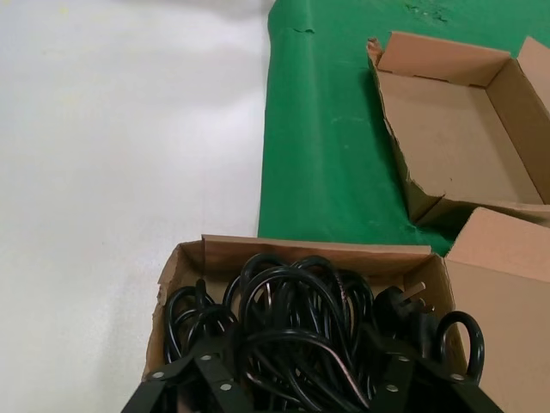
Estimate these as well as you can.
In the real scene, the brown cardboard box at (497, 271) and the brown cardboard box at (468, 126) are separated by 0.235 metres, point to point.
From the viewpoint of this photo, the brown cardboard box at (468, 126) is 0.435 metres away.
